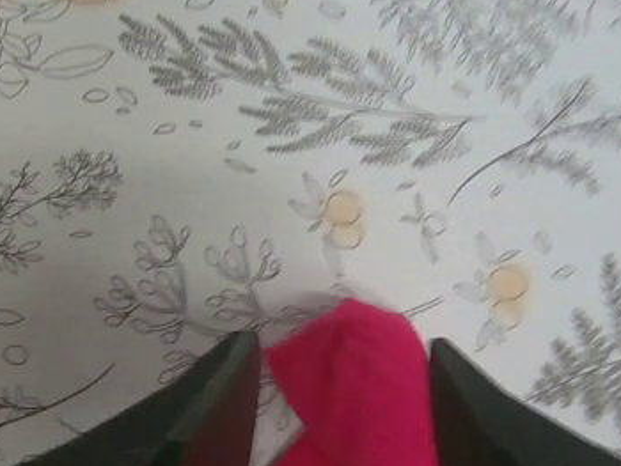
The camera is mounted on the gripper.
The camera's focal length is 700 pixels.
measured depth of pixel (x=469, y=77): 0.220 m.
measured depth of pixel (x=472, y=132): 0.219 m.
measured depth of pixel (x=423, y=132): 0.217 m.
